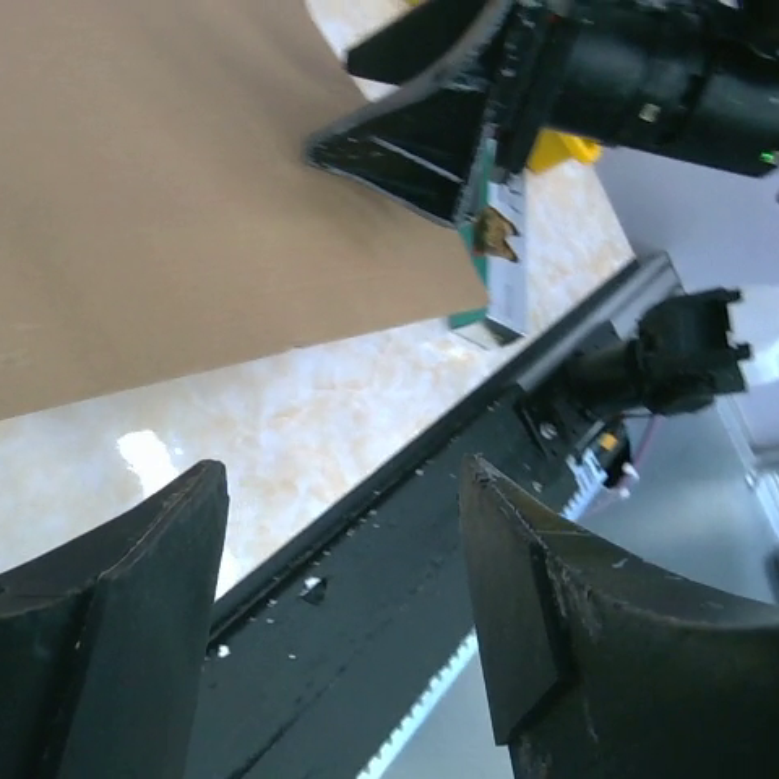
[request] Approach-axis distance from fingertips to the cardboard @ x=135, y=215, please. I need it in cm. Use a full sentence.
[reply] Ignoring sideways offset, the cardboard @ x=135, y=215 is ahead of the fingertips along the gripper's axis by 13.6 centimeters.
[request] Which way should the end effector shift to line up with the cardboard @ x=135, y=215, left or right? Use a full sentence.
[reply] To reach the cardboard @ x=135, y=215, the hand has to go left.
